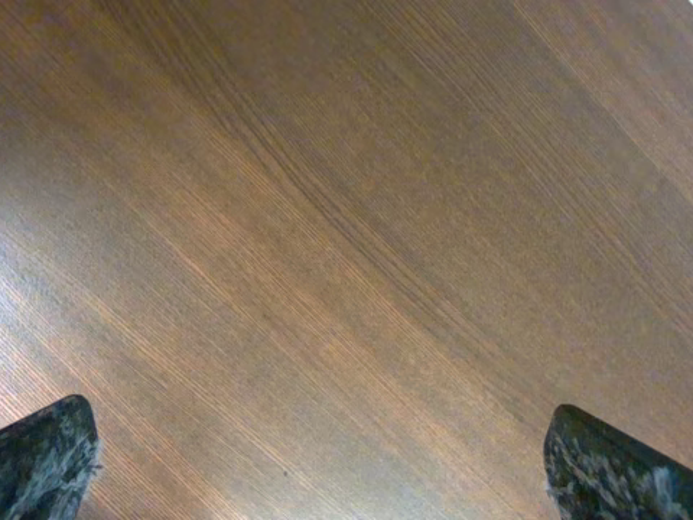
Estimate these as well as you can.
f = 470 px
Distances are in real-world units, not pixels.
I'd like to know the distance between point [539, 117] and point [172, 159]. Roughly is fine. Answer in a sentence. The actual distance between point [539, 117] and point [172, 159] is close to 34 centimeters.
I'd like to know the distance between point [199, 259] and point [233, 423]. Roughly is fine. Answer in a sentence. The actual distance between point [199, 259] and point [233, 423] is close to 14 centimeters.
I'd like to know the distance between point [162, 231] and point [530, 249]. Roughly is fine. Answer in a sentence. The actual distance between point [162, 231] and point [530, 249] is close to 33 centimeters.
